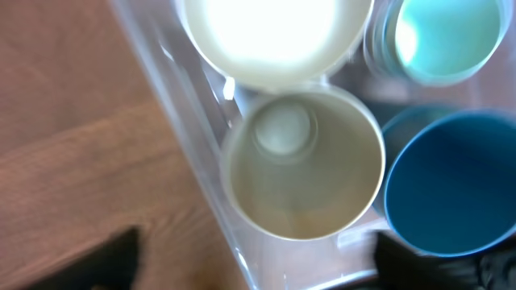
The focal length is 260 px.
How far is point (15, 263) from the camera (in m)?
0.405
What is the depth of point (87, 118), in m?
0.346
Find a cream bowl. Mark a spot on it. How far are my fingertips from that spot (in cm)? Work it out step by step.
Where the fingertips would meet: at (256, 238), depth ~ 9.5 cm
Cream bowl: at (274, 40), depth ~ 28.7 cm
Ahead = object depth - fingertip depth = 28.7 - 9.5 = 19.2 cm
Right of the fingertips ~ 1.7 cm
Down from the fingertips ~ -14.9 cm
Straight-line distance = sqrt(ahead**2 + right**2 + down**2) = sqrt(19.2**2 + 1.7**2 + (-14.9)**2) = 24.4 cm
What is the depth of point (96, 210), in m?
0.381
